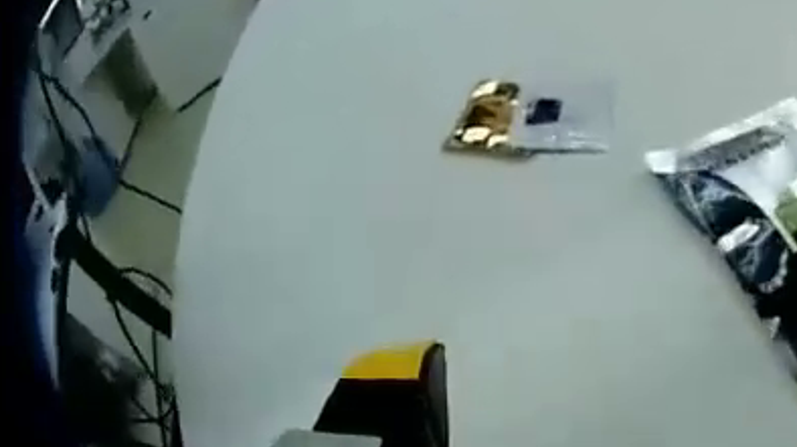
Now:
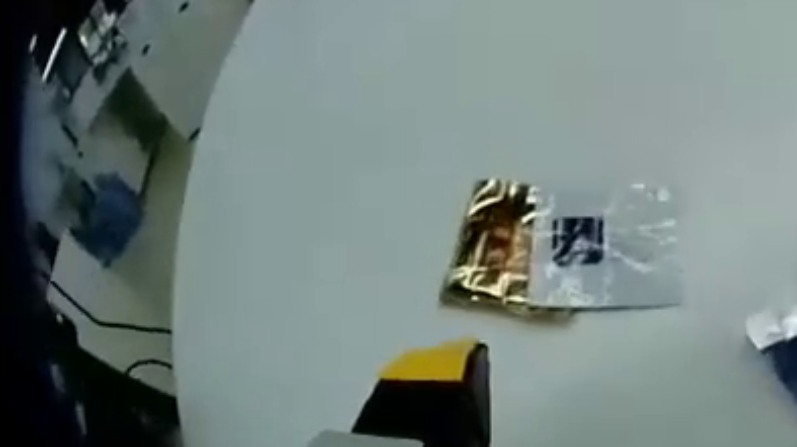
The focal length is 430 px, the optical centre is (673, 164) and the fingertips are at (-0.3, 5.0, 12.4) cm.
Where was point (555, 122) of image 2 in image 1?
[536, 49]
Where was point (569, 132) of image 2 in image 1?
[545, 55]
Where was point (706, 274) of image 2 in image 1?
[629, 134]
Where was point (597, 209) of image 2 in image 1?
[559, 95]
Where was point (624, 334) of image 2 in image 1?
[567, 166]
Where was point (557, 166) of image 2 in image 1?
[534, 72]
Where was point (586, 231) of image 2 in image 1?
[550, 107]
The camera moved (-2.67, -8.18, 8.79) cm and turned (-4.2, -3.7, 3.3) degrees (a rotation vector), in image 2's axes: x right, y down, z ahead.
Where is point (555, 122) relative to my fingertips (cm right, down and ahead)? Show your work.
In image 1: (536, 49)
Lens distortion: too large to triangulate
Depth ≈ 22.2 cm
Right of the camera ≈ -6.3 cm
Down from the camera ≈ -2.2 cm
From the fingertips = (right, down, depth) − fingertips = (-6.3, -2.2, 22.2) − (-0.3, 5.0, 12.4) = (-6.0, -7.2, 9.8) cm
Between the fingers? no
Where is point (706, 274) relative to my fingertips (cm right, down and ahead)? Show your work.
In image 1: (629, 134)
Lens distortion: small
With the camera's turn undone = (629, 134) rotated by (4.2, 3.7, -3.3) degrees = (654, 104)
Disparity in y = 104 − 274 = -170 px
Pixels from centre = 104 − 164 = -60 px
Depth = (focal length × move down − pixels from centre × move ahead) ÷ disparity = (430 × (-8.18) − (-60) × 8.79) ÷ (-170) = (-3517.4 − (-527.4)) ÷ (-170) = -2990 ÷ (-170) = 17.6 cm
Right of the camera = (x − centre x) × depth ÷ focal length = (706 − 673) × 17.6 ÷ 430 = 1.4 cm
Down from the camera = (y − centre y) × depth ÷ focal length = (274 − 164) × 17.6 ÷ 430 = 4.5 cm
From the fingertips = (right, down, depth) − fingertips = (1.4, 4.5, 17.6) − (-0.3, 5.0, 12.4) = (1.7, -0.5, 5.2) cm
Between the fingers? no
